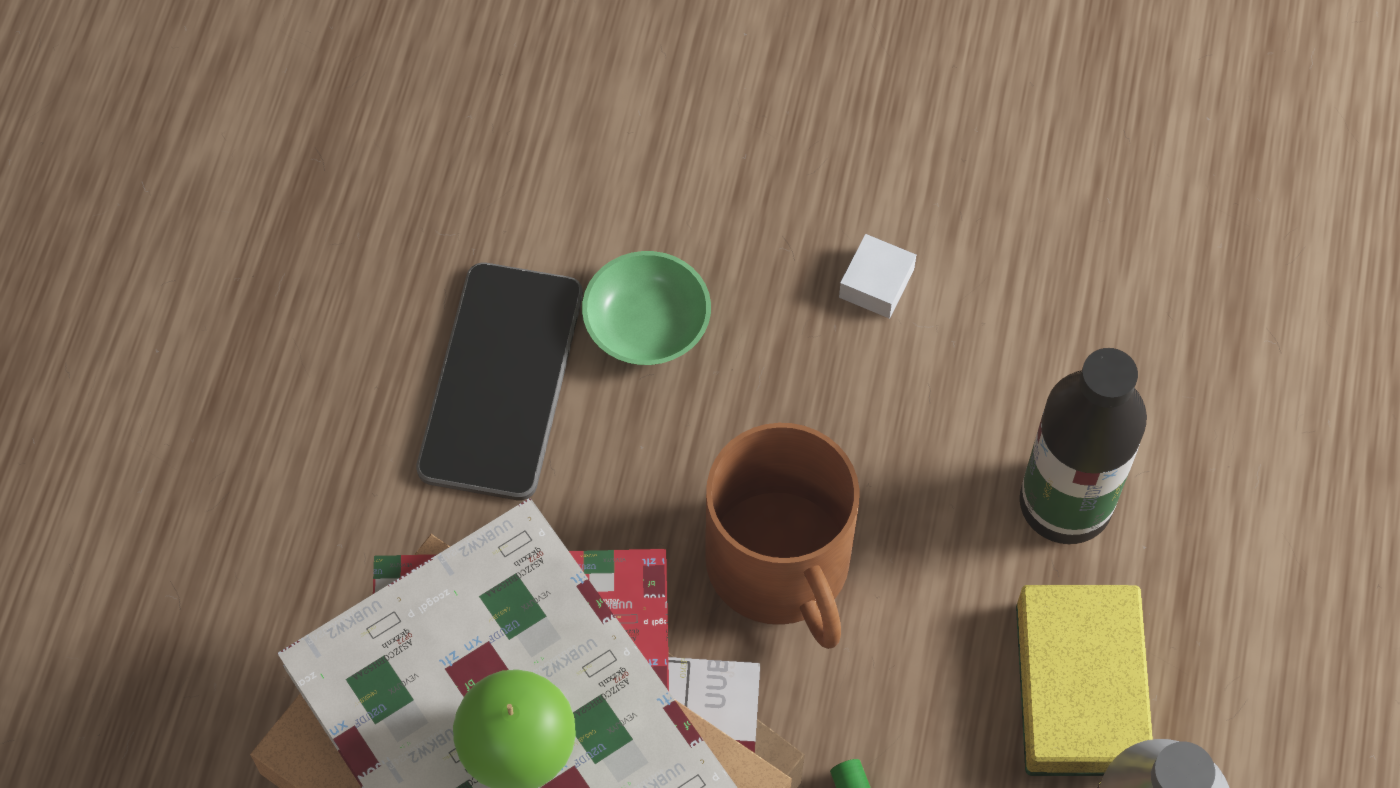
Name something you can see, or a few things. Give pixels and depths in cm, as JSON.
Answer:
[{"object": "phone", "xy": [500, 381], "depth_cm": 152.9}, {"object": "block", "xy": [877, 276], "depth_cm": 154.9}]

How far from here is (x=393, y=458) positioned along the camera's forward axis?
151.5 cm

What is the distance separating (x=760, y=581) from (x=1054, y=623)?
0.571 ft

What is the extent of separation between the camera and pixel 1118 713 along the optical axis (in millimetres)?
1414

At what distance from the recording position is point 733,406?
153.1 cm

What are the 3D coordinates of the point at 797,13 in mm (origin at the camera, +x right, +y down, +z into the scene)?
(65, -253, 1658)

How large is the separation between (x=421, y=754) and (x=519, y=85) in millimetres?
523

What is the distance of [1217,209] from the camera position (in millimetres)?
1594

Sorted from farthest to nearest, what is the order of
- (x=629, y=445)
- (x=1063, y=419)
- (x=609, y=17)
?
(x=609, y=17) → (x=629, y=445) → (x=1063, y=419)

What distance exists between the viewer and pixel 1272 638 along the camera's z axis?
1.47 metres

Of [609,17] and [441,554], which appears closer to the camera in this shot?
[441,554]

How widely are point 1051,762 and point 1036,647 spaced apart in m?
0.07

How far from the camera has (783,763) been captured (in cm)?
137.6

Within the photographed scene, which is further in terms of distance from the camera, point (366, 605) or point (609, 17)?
point (609, 17)

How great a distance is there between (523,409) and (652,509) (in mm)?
101

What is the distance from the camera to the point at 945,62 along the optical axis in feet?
5.39

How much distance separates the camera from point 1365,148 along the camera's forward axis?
1614 mm

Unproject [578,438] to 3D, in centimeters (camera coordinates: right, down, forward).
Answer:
(-7.4, 2.7, 152.1)
